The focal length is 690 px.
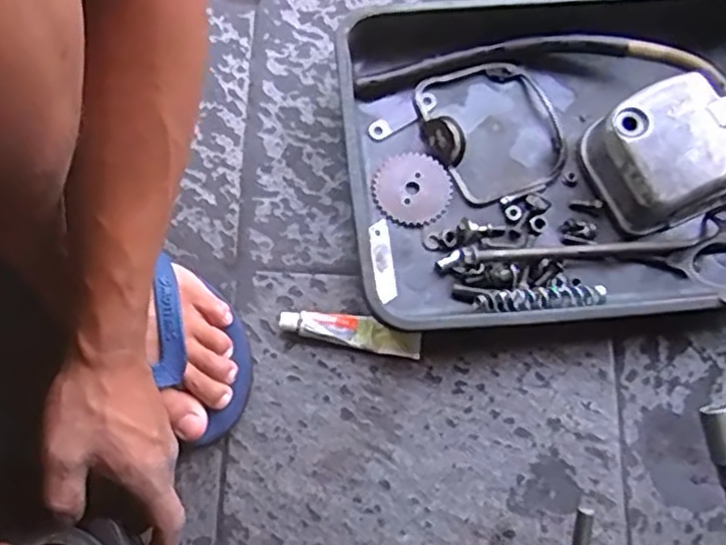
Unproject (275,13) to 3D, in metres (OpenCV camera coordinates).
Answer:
(-0.082, -0.234, 0.629)

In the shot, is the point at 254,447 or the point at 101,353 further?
the point at 254,447

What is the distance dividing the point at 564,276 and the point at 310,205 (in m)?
0.211

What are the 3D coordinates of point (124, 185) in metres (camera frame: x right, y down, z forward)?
(-0.132, -0.048, 0.368)

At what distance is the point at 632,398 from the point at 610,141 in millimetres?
202

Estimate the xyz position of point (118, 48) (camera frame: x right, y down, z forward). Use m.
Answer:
(-0.123, -0.112, 0.336)

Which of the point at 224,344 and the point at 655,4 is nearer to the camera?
the point at 224,344

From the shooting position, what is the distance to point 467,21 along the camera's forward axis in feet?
1.990

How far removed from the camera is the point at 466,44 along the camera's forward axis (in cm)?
61.4

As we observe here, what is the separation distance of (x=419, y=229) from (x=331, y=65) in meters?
0.167

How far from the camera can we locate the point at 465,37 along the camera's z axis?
0.613m

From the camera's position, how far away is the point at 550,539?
20.38 inches

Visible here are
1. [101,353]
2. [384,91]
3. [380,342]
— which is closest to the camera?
[101,353]

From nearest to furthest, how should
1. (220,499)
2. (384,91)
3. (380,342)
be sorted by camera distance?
1. (220,499)
2. (380,342)
3. (384,91)

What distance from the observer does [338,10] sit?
2.089 ft

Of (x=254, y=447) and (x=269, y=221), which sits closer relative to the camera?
(x=254, y=447)

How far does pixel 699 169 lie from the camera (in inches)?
22.01

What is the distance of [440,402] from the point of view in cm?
53.9

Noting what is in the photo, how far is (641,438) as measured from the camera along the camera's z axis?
55.2 cm

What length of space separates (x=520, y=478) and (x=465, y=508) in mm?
48

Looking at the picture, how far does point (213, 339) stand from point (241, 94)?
0.746ft

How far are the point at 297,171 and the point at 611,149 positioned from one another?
0.821 ft

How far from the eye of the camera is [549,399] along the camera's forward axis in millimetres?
551
